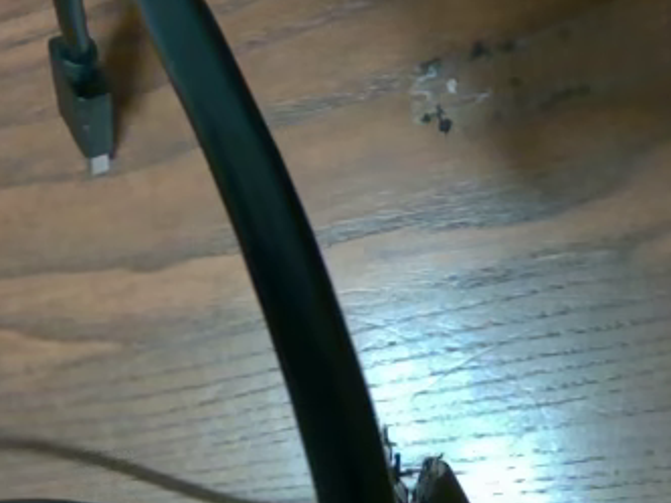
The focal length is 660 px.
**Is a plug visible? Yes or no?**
Yes.

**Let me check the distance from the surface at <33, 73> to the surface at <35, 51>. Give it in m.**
0.005 m.

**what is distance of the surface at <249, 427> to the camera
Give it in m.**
0.182 m.

